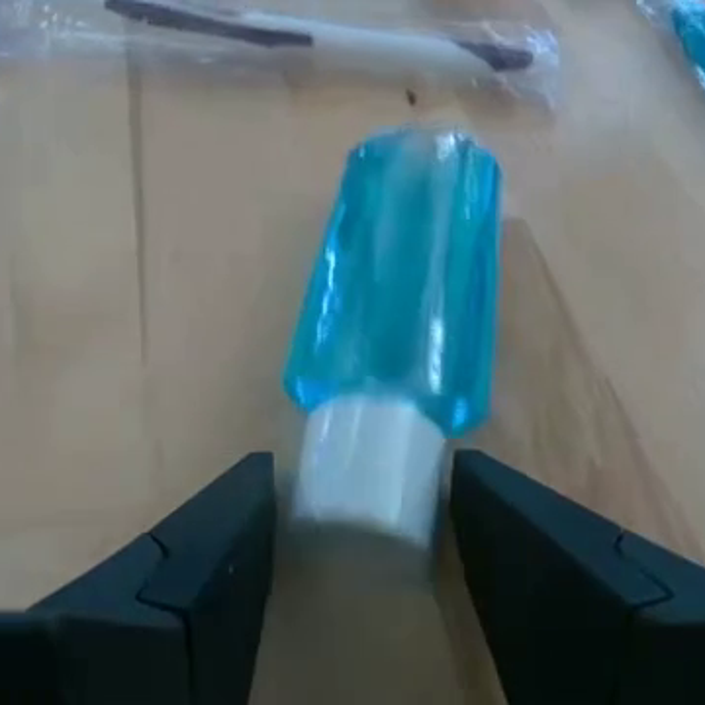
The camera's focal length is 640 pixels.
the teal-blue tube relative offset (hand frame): right 0 centimetres, up 3 centimetres, forward 1 centimetre
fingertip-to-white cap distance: 2 centimetres
